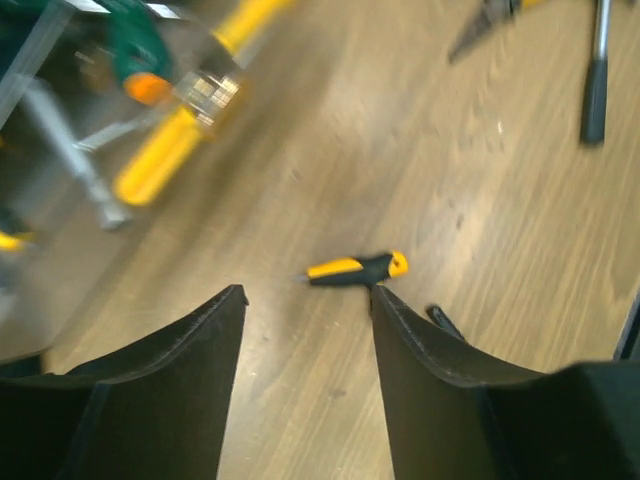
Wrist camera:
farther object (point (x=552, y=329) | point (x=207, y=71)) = point (x=552, y=329)
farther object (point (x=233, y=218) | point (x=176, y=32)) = point (x=233, y=218)
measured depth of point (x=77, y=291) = 12 in
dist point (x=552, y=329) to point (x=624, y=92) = 9 in
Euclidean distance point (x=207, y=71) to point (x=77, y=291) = 8 in
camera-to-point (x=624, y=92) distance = 14 in
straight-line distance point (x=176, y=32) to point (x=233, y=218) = 5 in
